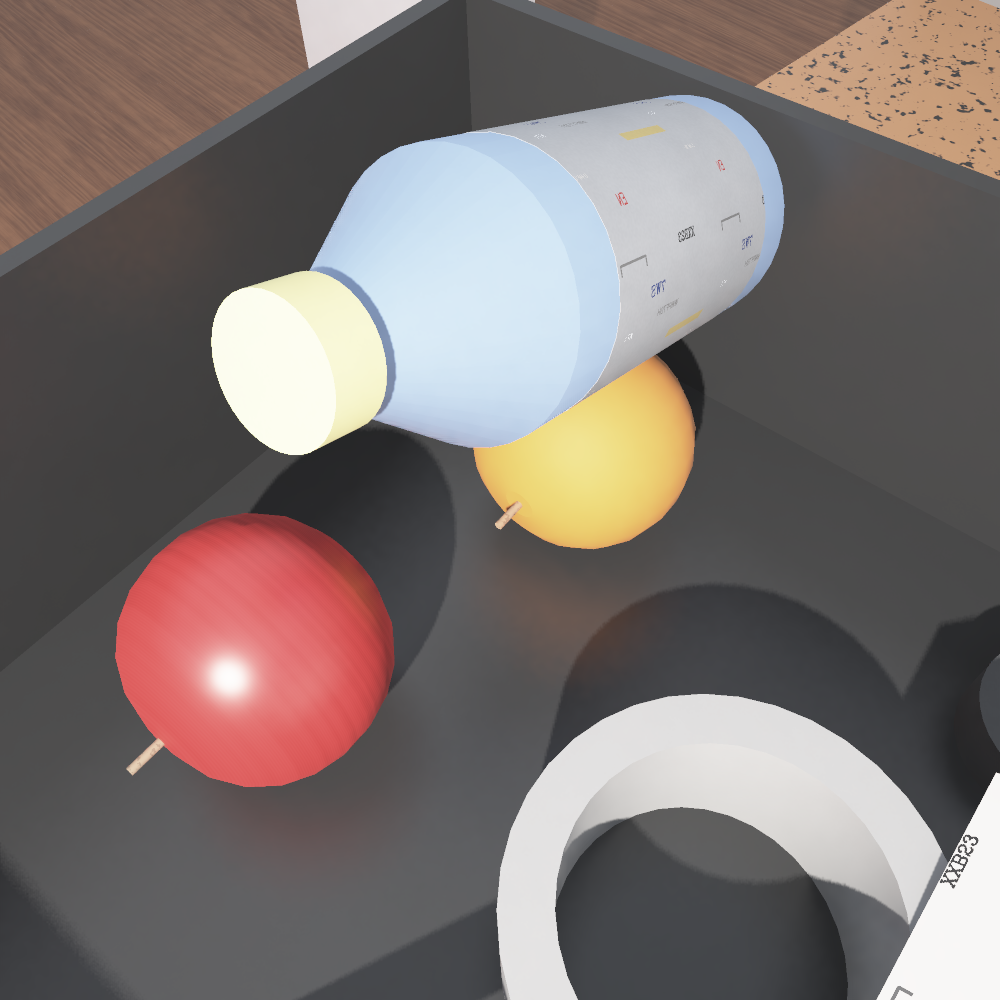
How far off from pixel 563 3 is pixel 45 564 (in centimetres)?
241.7

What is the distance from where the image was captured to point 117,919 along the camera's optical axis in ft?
0.823

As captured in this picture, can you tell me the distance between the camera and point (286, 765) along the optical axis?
23.4 centimetres

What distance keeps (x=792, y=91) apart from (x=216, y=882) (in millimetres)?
444

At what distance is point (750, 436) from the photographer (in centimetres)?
34.4

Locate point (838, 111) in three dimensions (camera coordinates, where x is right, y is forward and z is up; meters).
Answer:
(0.168, 0.468, 0.193)

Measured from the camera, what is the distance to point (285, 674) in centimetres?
22.3

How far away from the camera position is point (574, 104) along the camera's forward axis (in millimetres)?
305

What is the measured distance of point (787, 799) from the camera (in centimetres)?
23.8

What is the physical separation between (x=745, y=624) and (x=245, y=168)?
0.668 ft

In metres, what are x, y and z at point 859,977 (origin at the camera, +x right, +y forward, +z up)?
(0.088, 0.231, -0.117)

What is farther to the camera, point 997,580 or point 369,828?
point 997,580

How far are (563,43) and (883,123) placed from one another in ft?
0.795

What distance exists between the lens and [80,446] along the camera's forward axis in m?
0.273

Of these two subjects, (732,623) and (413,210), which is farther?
(732,623)

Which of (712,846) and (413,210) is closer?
(413,210)

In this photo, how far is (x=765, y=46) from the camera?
2.203m
